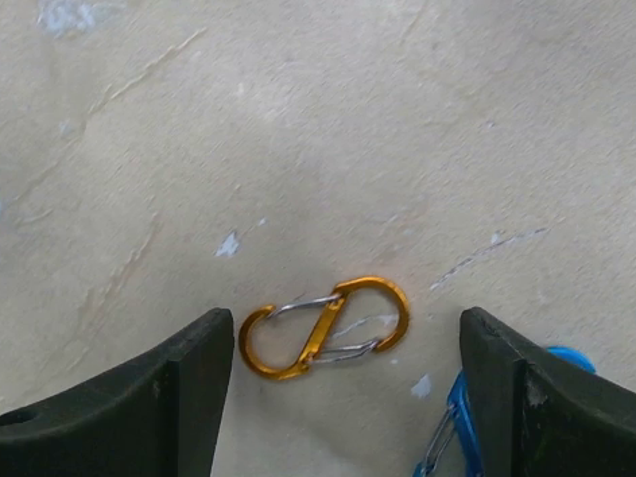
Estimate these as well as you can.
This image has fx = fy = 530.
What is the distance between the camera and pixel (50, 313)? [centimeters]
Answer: 17
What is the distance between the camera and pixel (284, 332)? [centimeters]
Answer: 16
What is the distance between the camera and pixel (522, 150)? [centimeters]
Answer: 15
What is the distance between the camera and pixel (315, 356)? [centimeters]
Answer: 15
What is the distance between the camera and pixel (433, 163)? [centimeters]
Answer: 15
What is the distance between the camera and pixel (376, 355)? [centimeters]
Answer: 15
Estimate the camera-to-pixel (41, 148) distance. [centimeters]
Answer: 17
